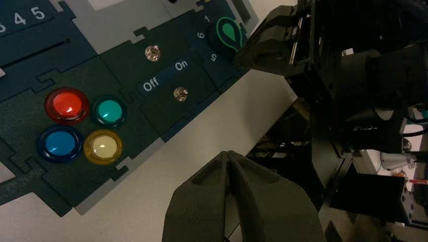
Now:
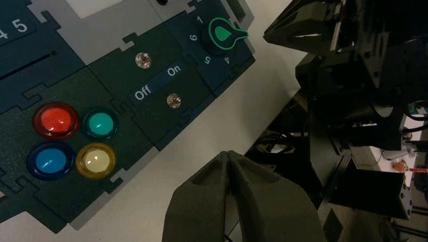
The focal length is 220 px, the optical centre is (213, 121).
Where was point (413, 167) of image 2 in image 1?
[412, 178]
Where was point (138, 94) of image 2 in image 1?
[146, 85]
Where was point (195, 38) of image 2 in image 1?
[202, 36]
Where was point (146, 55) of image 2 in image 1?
[156, 47]
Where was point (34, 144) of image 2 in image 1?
[44, 126]
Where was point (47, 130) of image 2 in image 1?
[58, 113]
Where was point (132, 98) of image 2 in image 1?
[140, 88]
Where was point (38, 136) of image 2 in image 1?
[48, 119]
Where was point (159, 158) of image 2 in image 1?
[162, 154]
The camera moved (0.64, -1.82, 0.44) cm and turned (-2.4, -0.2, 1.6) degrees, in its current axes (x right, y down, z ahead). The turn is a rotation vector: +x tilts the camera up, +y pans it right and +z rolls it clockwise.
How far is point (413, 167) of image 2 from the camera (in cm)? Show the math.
Match in image 1: (412, 178)
Lens distortion: small
With the camera's turn undone = (412, 178) rotated by (2.4, 0.2, -1.6) degrees = (413, 163)
Disparity in y = 163 − 167 = -4 px, too small to triangulate
Estimated depth ≈ 110.7 cm
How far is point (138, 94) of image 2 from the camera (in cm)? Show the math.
Match in image 1: (146, 85)
Lens distortion: small
With the camera's turn undone = (146, 85) rotated by (2.4, 0.2, -1.6) degrees = (145, 77)
Disparity in y = 77 − 94 = -17 px
Pixels from centre = 77 − 121 = -44 px
Depth = (focal length × move down − pixels from centre × move ahead) / disparity = (220 × (-1.82) − (-44) × 0.44) / (-17) = (-400.4 − (-19.36)) / (-17) = -381.04 / (-17) = 22.4 cm
